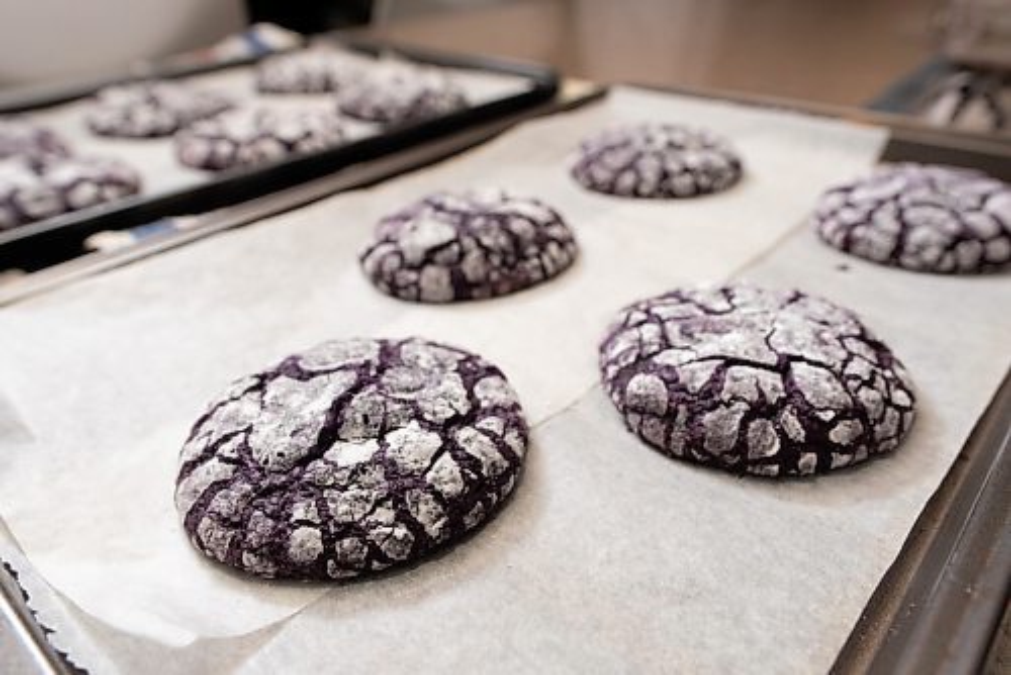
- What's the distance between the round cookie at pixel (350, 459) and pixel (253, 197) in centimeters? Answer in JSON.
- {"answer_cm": 15.1}
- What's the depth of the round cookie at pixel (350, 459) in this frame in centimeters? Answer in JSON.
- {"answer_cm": 29.1}
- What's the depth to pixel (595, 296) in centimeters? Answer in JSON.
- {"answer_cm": 37.2}
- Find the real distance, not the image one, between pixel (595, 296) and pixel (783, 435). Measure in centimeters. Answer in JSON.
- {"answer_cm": 8.6}
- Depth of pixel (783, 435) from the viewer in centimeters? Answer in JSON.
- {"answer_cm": 30.3}
